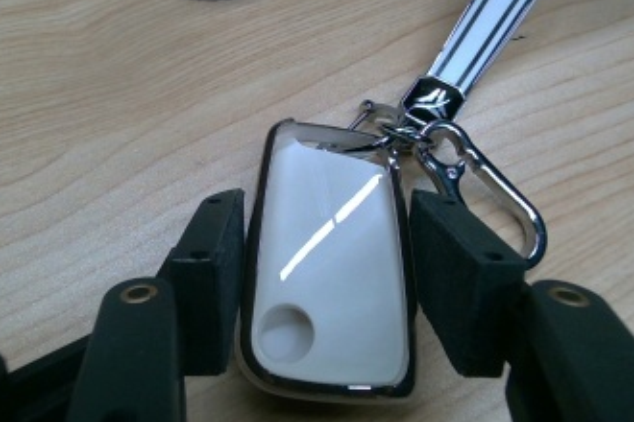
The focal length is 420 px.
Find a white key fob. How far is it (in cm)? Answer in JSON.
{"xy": [327, 302], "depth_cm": 8.1}
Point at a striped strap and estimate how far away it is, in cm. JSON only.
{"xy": [494, 22], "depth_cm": 13.1}
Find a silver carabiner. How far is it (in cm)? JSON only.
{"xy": [500, 192], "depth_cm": 11.7}
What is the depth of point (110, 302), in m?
0.066
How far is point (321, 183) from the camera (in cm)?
9.2
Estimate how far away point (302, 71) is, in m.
0.137
